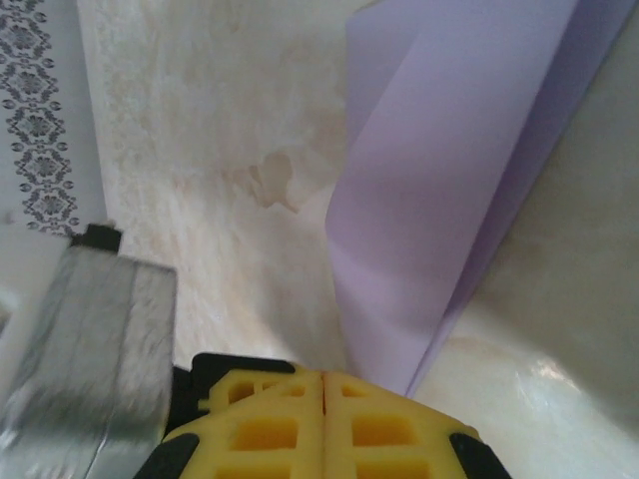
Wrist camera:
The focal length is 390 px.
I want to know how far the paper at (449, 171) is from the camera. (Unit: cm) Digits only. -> 11
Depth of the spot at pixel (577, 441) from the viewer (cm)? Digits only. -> 9
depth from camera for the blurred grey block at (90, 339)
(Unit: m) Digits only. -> 0.07
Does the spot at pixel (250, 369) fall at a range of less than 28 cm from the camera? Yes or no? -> Yes
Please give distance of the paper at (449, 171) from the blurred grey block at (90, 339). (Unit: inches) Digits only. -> 4
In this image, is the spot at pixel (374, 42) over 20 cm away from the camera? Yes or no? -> No
